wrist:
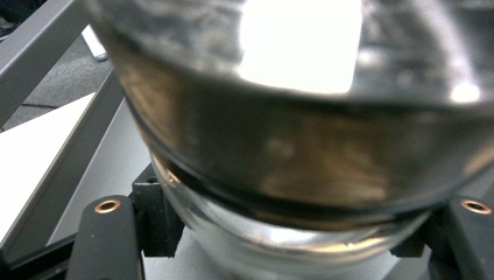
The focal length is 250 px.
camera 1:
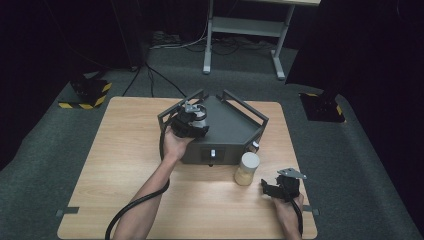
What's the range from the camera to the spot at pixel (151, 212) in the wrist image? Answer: 2.8 inches.
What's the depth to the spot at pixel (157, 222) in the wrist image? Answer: 2.9 inches.
